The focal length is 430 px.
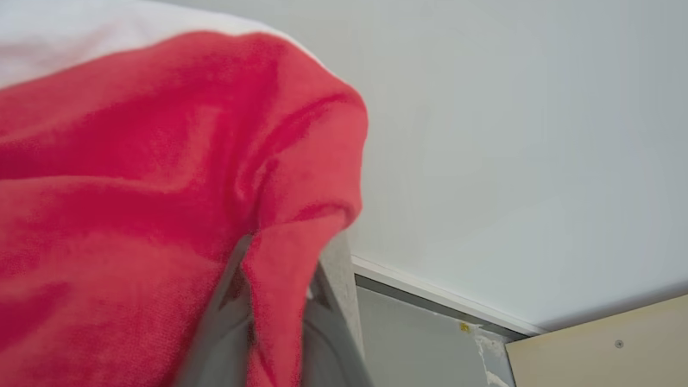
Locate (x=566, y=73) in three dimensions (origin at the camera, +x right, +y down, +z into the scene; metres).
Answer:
(0.177, -0.095, 0.369)

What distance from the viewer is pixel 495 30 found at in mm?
336

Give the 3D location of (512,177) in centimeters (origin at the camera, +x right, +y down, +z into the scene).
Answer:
(17.2, -1.5, 46.3)

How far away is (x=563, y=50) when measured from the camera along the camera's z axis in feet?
1.156

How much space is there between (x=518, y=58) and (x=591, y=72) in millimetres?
67

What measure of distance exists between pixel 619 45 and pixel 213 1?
307 millimetres

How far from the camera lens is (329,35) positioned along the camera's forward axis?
0.327 metres

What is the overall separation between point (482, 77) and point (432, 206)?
0.161 metres

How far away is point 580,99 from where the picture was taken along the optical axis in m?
0.393

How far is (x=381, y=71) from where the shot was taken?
1.159 ft

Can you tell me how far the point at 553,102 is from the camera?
1.278 ft

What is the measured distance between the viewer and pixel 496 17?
0.329 m

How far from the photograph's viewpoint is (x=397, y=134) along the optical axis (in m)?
0.402

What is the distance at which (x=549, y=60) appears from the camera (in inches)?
14.09

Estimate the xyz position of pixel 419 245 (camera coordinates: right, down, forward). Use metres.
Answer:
(0.094, 0.066, 0.540)

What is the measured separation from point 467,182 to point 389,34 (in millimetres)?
192
